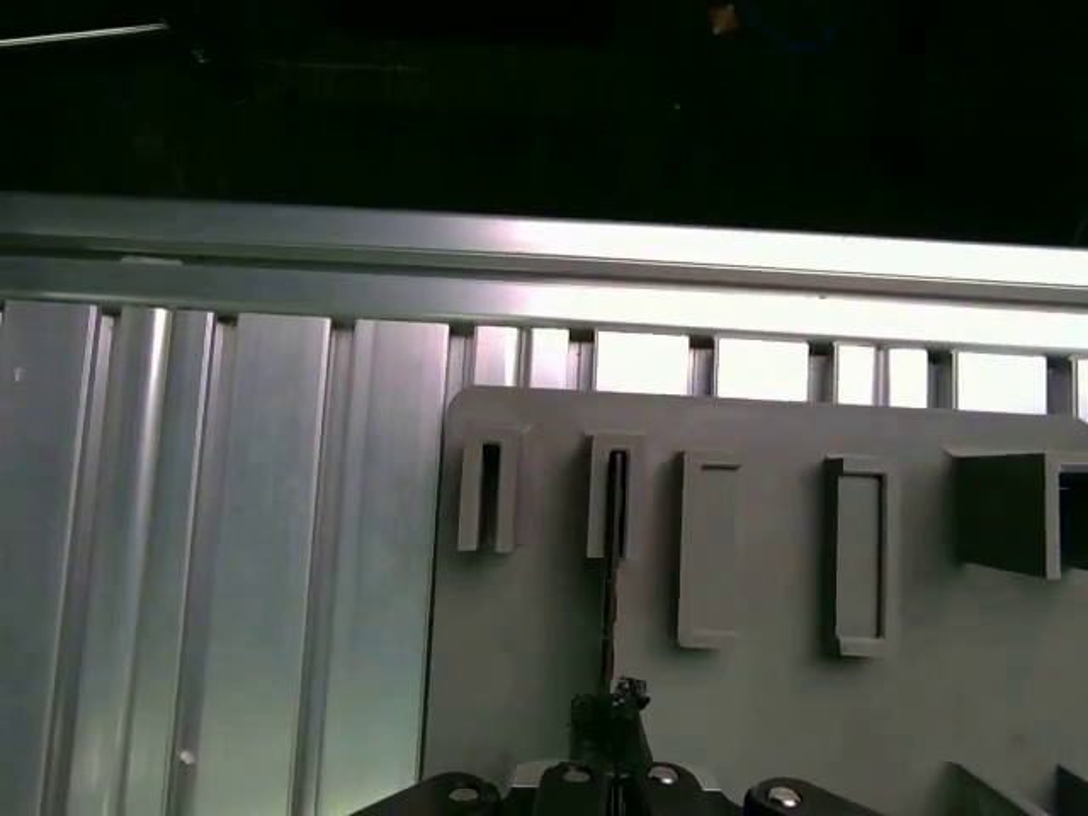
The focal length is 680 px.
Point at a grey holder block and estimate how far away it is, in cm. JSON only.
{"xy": [859, 483], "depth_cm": 20.2}
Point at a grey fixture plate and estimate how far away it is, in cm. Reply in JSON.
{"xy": [852, 662], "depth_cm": 20.8}
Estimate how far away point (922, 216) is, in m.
1.012
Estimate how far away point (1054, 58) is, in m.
1.029
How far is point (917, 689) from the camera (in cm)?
20.7
